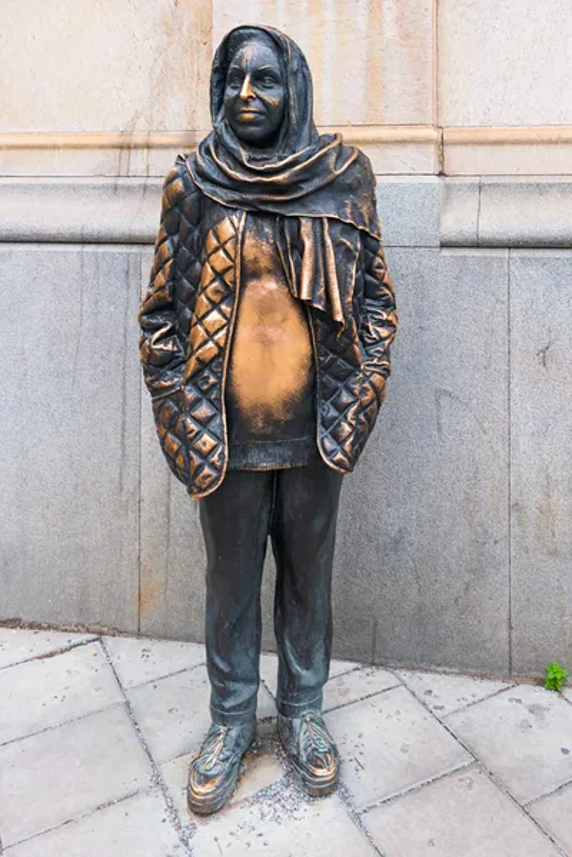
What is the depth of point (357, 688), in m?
3.629
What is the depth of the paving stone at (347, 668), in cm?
384.0
